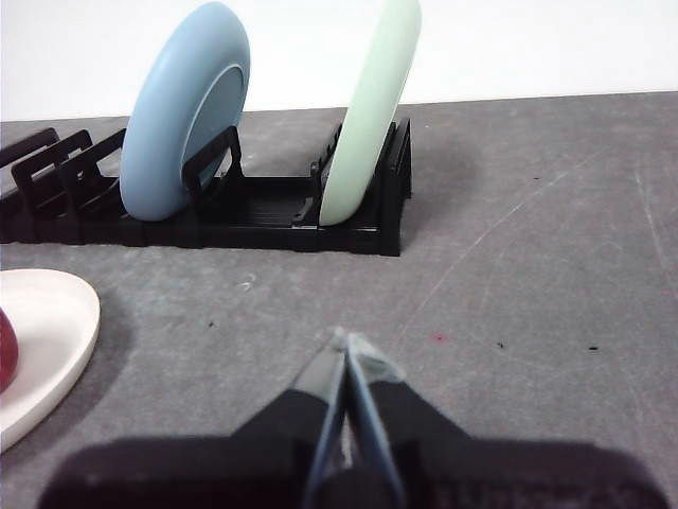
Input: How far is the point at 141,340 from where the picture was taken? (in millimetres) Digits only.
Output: 332
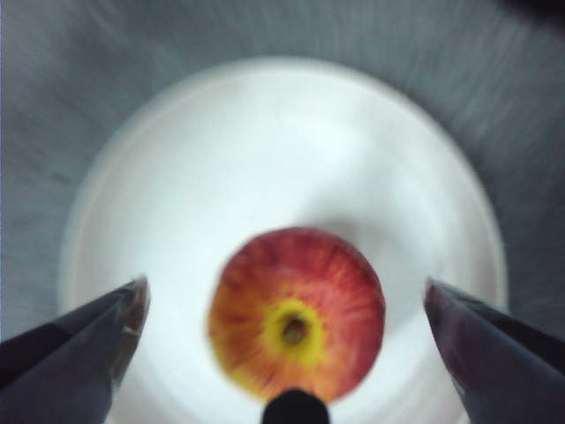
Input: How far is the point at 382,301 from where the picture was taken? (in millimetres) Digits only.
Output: 137
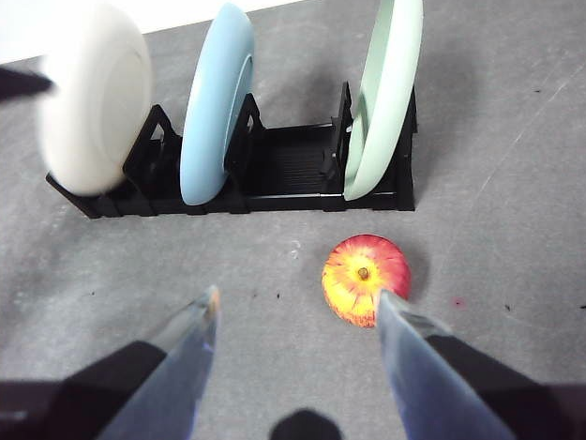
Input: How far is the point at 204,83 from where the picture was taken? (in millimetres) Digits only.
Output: 330
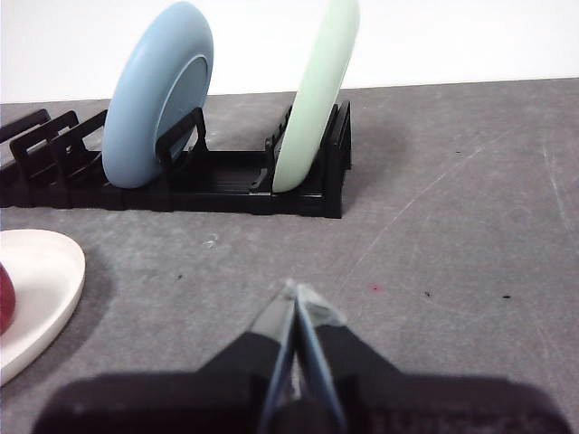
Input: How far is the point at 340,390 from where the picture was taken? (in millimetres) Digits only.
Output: 70
